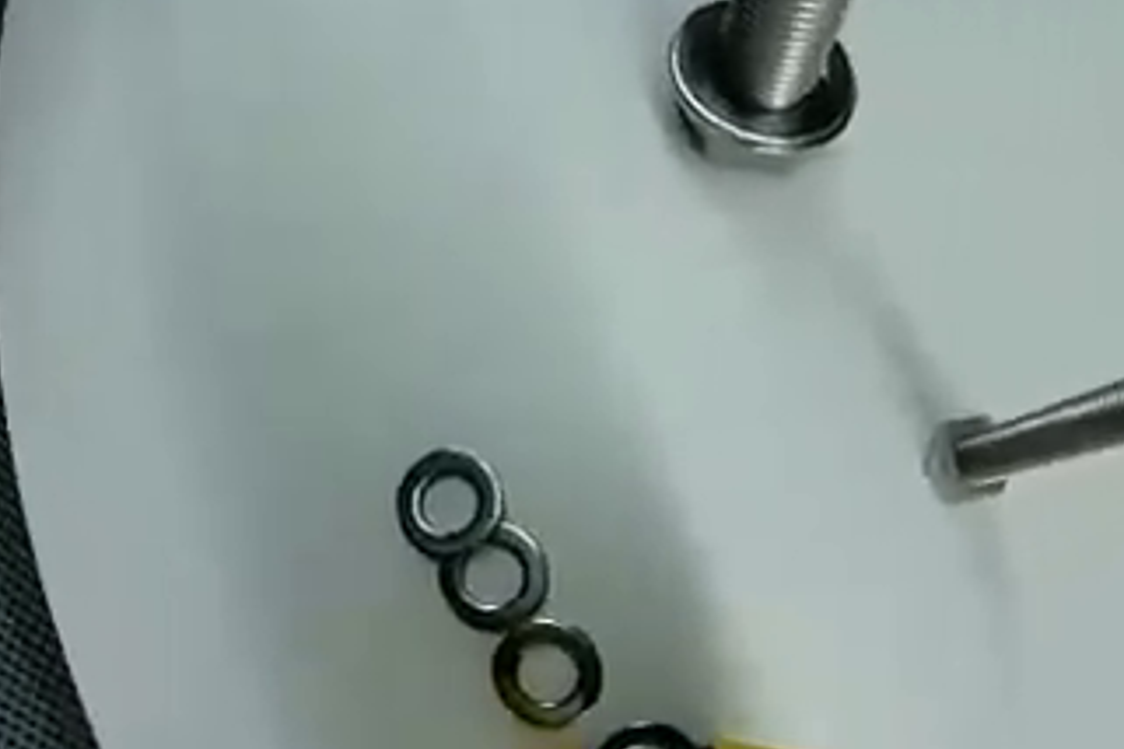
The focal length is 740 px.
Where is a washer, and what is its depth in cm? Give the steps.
Location: (547, 712)
Edges: (508, 632), (585, 709)
Apparent size = √((585 − 508)² + (709 − 632)²) = 109 px
Real size ≈ 1.9 cm
Distance from the camera = focal length × real size / apparent size = 740 × 1.9 / 109 = 12.9 cm
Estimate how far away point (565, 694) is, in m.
0.125
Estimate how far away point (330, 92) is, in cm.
14.4
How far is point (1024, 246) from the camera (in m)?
0.140
